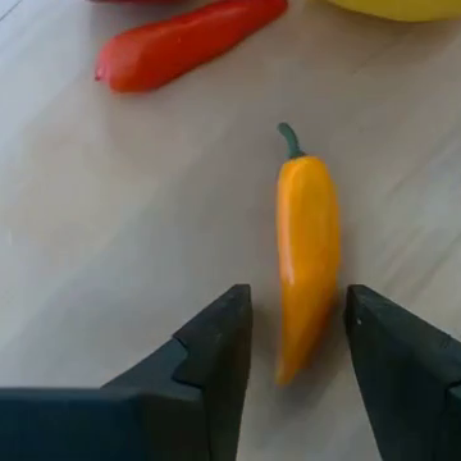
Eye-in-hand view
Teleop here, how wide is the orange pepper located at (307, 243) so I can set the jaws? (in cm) 1.5 cm.
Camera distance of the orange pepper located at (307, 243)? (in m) 0.102 m.
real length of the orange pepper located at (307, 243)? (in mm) 54 mm.
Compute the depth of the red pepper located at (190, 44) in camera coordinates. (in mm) 114 mm.
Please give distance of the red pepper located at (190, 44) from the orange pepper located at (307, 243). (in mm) 64 mm.
